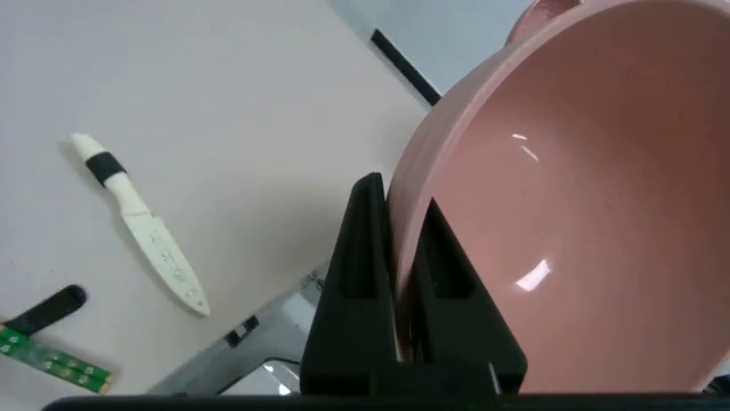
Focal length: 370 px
1. Check whether the camera can see a white knife. True or false?
true
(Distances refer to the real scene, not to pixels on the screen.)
2. How far is the spot at pixel (219, 50) away from the spot at pixel (272, 148)? Round it.
0.18 m
3. Depth reading at the green-patterned utensil? Round it.
0.24 m
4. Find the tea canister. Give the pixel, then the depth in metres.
not in view
5. From the camera, how far is the pink bowl at (570, 195)? Round it.
0.16 m
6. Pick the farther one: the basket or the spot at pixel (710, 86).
no basket in this image
7. If I'm looking through this camera, how far away is the spot at pixel (90, 72)? Round it.
0.40 m
